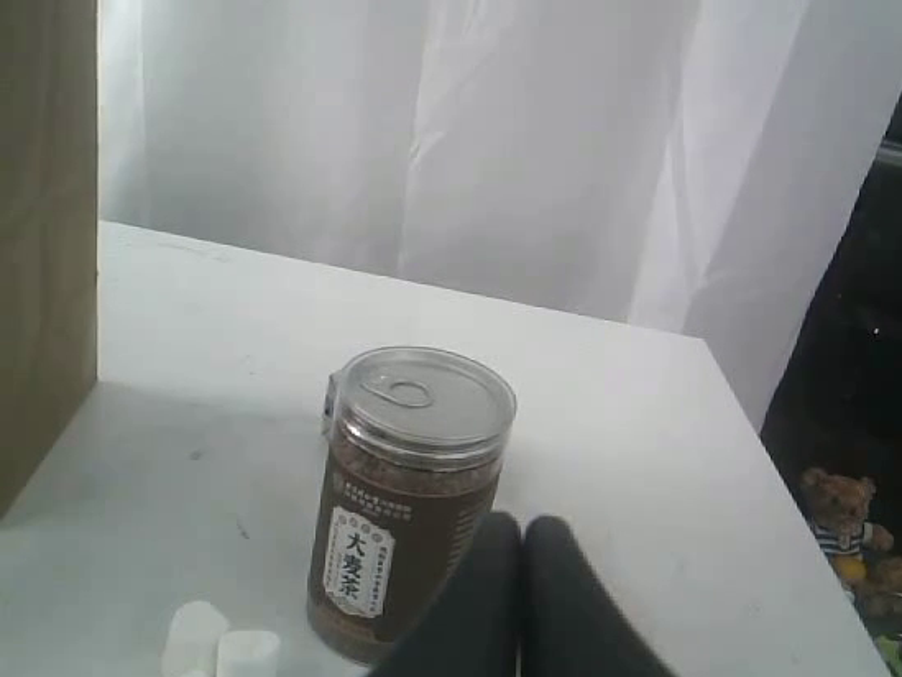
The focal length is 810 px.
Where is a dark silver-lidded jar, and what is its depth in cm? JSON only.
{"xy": [401, 492], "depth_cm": 31.3}
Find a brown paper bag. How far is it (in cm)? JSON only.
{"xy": [41, 248], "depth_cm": 39.4}
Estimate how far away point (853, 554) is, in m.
1.672
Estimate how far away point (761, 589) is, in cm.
46.7
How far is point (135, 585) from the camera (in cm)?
36.8
